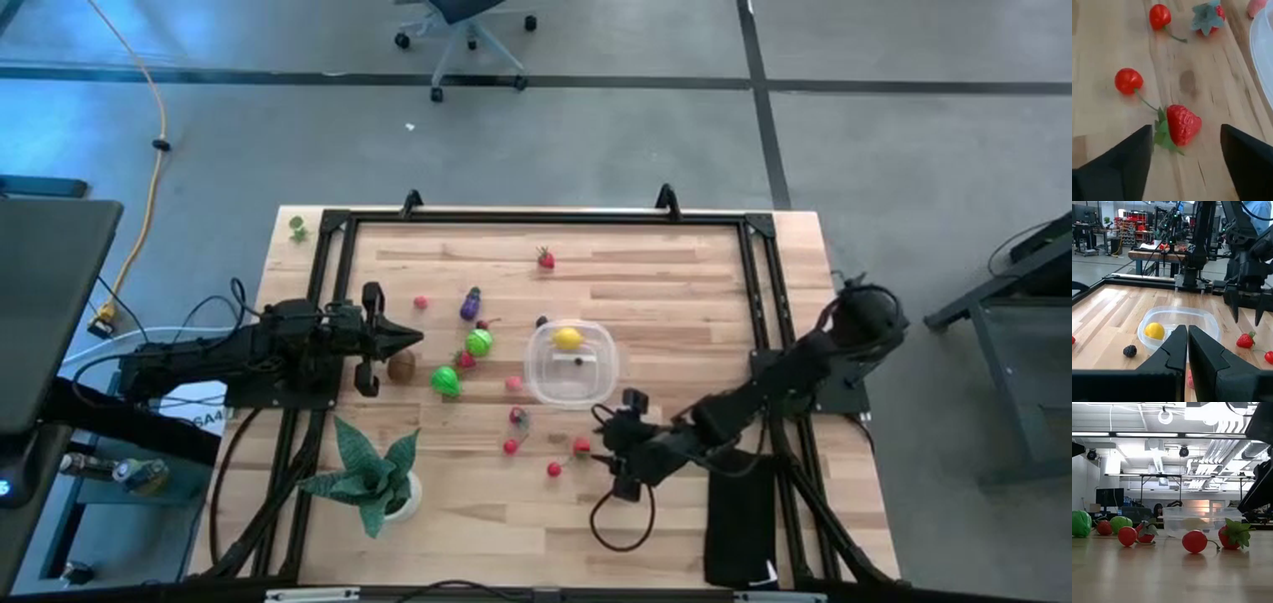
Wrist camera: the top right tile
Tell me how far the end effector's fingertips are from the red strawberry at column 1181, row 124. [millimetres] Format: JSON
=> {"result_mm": 26}
